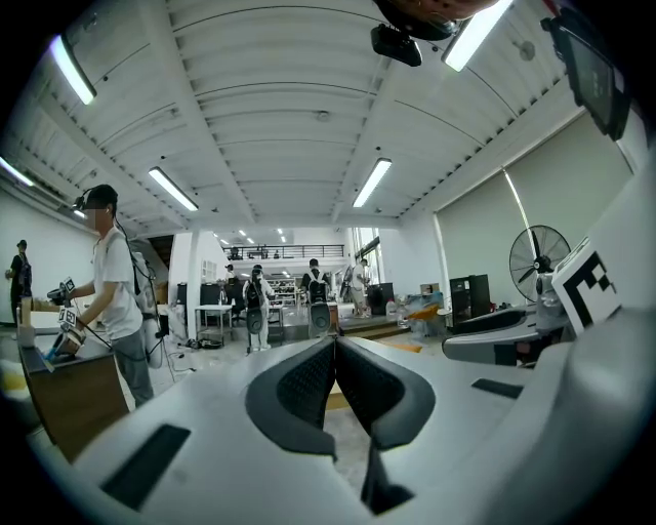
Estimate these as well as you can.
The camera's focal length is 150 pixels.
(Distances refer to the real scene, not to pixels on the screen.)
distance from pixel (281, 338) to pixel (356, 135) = 11.7 feet.
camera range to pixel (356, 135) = 5.1 feet.
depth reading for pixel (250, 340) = 8.2 feet.
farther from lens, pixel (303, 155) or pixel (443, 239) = Pixel (443, 239).
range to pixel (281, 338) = 9.3 feet.
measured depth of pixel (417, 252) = 11.1 feet.
